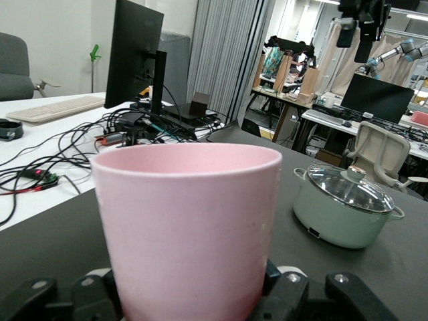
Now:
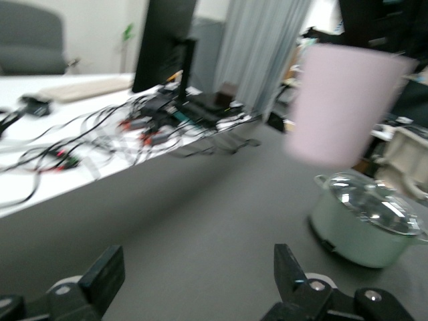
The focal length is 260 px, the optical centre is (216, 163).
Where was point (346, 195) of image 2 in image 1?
[324, 184]
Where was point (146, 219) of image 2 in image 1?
hidden
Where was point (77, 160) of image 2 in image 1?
[55, 179]
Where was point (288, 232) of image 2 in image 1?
[274, 225]
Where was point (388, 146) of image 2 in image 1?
[356, 139]
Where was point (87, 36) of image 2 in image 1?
[53, 59]
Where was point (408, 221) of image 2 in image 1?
[382, 201]
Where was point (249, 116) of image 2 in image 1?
[224, 123]
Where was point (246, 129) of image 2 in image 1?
[222, 135]
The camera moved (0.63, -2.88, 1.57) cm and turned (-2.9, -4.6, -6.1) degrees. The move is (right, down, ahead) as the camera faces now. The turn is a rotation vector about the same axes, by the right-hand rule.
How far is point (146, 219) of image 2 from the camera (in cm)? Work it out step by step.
Same point in image 1: hidden, so can't triangulate
Estimated depth: about 58.7 cm
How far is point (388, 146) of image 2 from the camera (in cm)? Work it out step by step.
Same point in image 1: (356, 139)
Lens distortion: small
With the camera's turn undone = (356, 139) rotated by (2.9, 4.6, 6.1) degrees = (388, 141)
Parallax in y = 141 - 146 = -5 px, too small to triangulate
Estimated depth: about 184.4 cm
